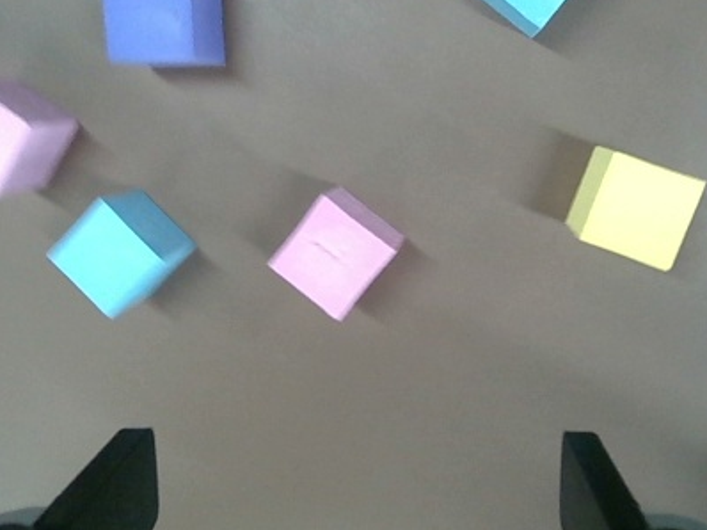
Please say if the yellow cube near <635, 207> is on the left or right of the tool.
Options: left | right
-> right
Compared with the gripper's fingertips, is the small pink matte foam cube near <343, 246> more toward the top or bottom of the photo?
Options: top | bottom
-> top
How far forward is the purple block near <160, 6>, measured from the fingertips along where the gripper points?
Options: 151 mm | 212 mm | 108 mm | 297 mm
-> 297 mm
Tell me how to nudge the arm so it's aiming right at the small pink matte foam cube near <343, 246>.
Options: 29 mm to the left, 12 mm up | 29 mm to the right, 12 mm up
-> 29 mm to the left, 12 mm up
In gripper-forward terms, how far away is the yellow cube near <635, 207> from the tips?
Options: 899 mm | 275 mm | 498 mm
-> 275 mm
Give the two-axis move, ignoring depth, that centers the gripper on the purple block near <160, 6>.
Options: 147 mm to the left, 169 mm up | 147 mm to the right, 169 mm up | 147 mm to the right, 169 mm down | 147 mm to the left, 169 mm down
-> 147 mm to the left, 169 mm up
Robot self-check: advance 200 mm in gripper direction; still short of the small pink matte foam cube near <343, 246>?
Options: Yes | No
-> Yes
